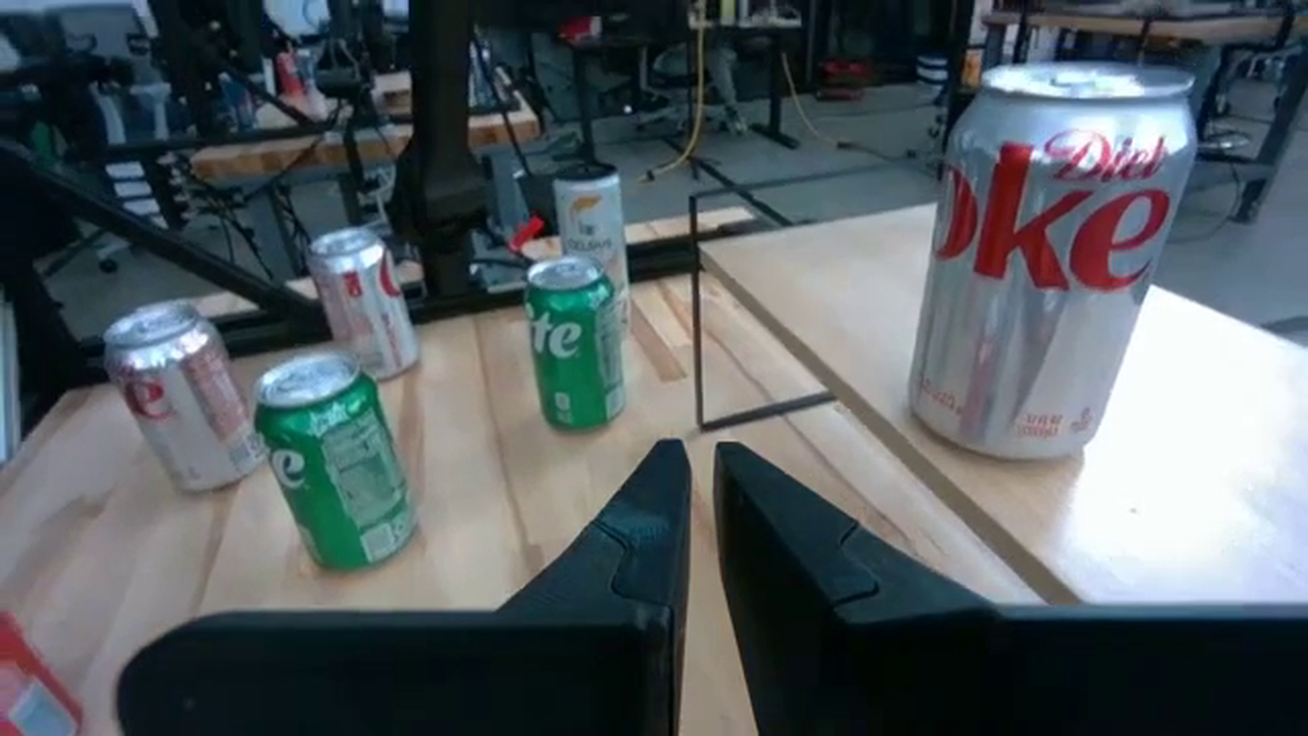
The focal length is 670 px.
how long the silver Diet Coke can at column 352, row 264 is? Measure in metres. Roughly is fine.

0.13 m end to end.

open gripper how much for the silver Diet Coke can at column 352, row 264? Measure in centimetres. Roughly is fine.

6 cm, roughly.

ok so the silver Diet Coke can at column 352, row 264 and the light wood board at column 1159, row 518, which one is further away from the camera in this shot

The silver Diet Coke can, it's more distant.

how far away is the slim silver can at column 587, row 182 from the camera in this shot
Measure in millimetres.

The slim silver can at column 587, row 182 sits about 552 mm away.

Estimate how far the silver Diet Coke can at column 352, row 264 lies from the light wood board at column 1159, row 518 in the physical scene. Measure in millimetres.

~539 mm

